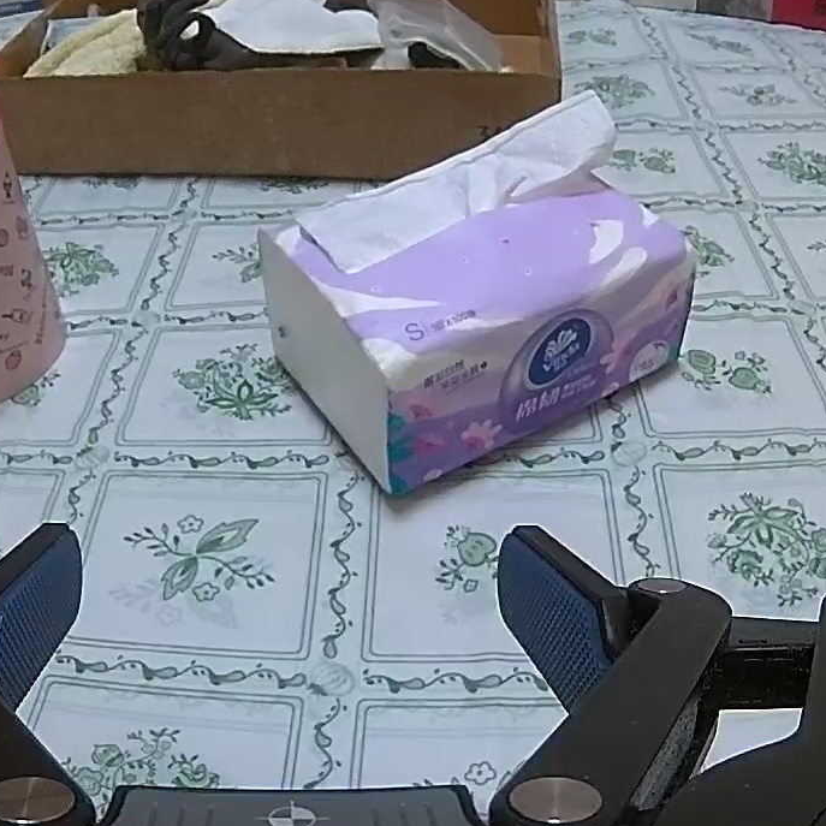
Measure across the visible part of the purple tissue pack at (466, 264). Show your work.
Real size ≈ 10.8 cm
Endpoints: (421, 169), (545, 429)
Size in the image = √((545 − 421)² + (429 − 169)²) = 288 px
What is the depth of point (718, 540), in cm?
27.3
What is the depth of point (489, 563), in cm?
28.1
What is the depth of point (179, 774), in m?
0.24
